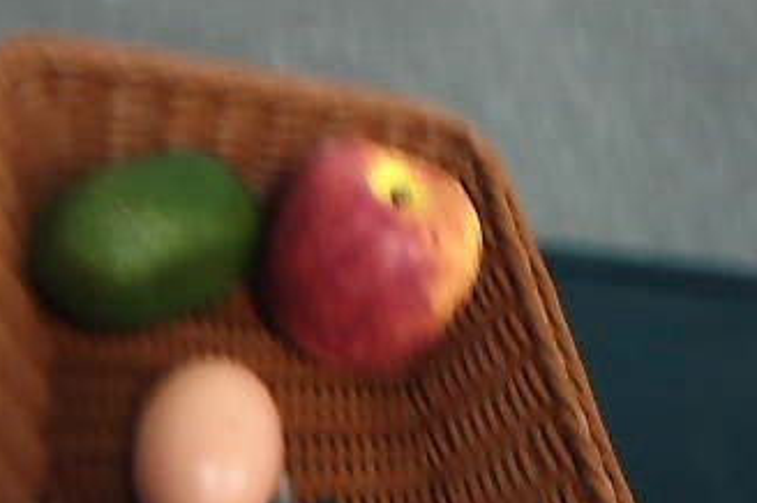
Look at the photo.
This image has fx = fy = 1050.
**Question:** To reach the red apple, which way would the avocado need to slide across the image, right or left?
**Answer:** right

**Question:** Relative position in the image: is the red apple right or left of the egg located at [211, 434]?
**Answer:** right

**Question:** Given a maximum jaw aperture of 2.8 cm, is the avocado too wide to be grasped between the jaws?
**Answer:** yep

**Question:** Is the red apple too wide for a 20 cm grip?
**Answer:** nope

**Question:** To place the red apple at the egg, would a person move it down or up in the picture?
**Answer:** down

**Question:** The egg doesn't move. Which direction in the frame, up or down, does the avocado have to travel to reach it?
**Answer:** down

